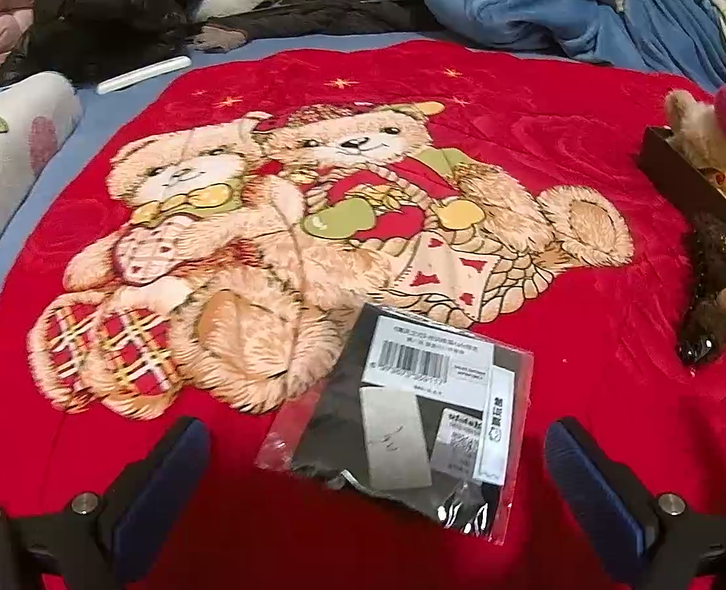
Which object, the spot at (500, 454) or the spot at (564, 242), has more distance to the camera? Answer in a sentence.
Answer: Comparing how far the spot at (500, 454) and the spot at (564, 242) are from the camera, the farther is the spot at (564, 242).
the depth at the spot at (174, 274)? Measure in millimetres. Answer in a sentence.
Answer: The photo places the spot at (174, 274) at a depth of 184 mm.
How far are the spot at (559, 208) and the spot at (668, 160) from each other? Measure in millimetres. Answer in a sentence.
Answer: The direct distance between the spot at (559, 208) and the spot at (668, 160) works out to 135 mm.
Report the point-to-point distance between the spot at (500, 454) and the spot at (307, 547). Measure in millimetres. Answer in a sentence.
Answer: The real-world distance between the spot at (500, 454) and the spot at (307, 547) is approximately 67 mm.
Looking at this photo, would you say the spot at (559, 208) is nearer to the camera than the spot at (307, 547)? Return a boolean.
Answer: false
How far off is the spot at (174, 274) from the spot at (229, 566)? Measure in millimetres. Answer in a sentence.
Answer: The vector from the spot at (229, 566) to the spot at (174, 274) has a length of 138 mm.
The spot at (229, 566) further away than the spot at (668, 160)? Return a boolean.
Answer: false
